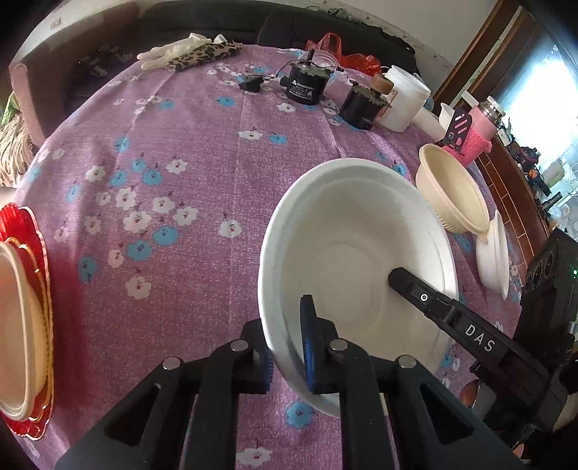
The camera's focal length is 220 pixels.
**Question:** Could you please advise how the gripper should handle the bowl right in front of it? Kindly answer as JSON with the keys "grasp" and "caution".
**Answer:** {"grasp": "Pinch the rim gently with one finger inside the bowl and the other outside", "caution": "Use light force and keep the bowl steady so it doesn't slip or tip"}

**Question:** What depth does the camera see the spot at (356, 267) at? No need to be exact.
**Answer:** 16 cm, roughly.

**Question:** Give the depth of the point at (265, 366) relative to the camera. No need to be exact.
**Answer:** Maybe 7 cm.

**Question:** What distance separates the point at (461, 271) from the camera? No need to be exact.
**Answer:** The camera is 23 cm from the point at (461, 271).

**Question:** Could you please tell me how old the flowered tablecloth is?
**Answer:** I'm sorry, but the tablecloth's age can't be told from the photo.

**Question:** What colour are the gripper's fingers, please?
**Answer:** The gripper's fingers are black.

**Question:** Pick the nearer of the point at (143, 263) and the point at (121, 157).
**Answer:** The closer one is the point at (143, 263).

